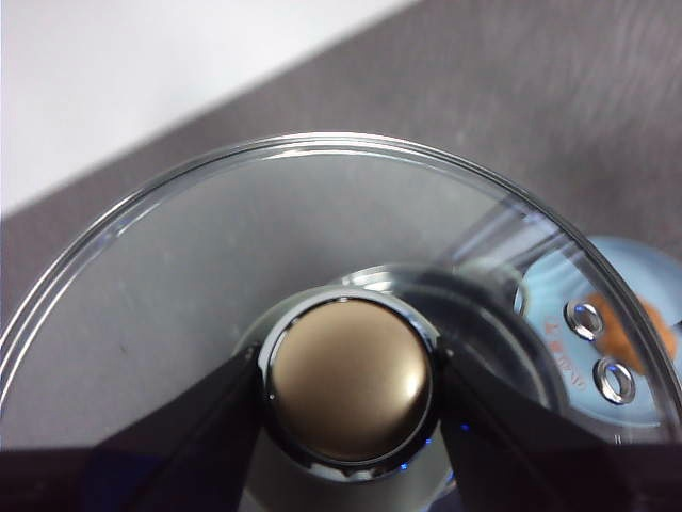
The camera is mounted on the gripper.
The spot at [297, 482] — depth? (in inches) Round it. The camera is 5 in from the spot at [297, 482].
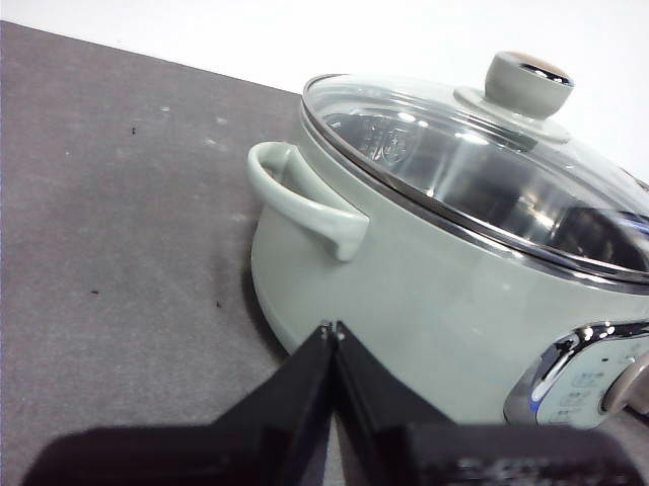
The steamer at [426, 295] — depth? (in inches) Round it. The camera is 8 in from the steamer at [426, 295].
